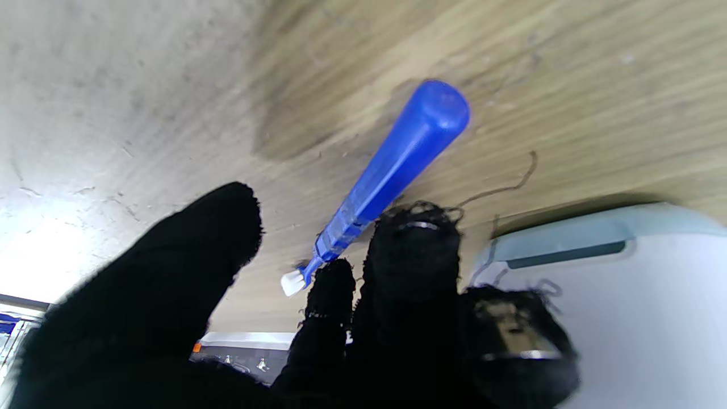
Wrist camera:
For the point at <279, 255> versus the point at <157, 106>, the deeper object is the point at <279, 255>.
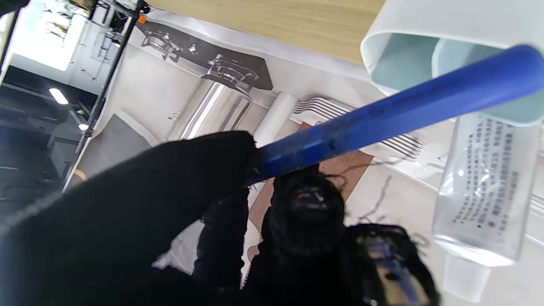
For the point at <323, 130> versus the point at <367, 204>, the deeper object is the point at <367, 204>.
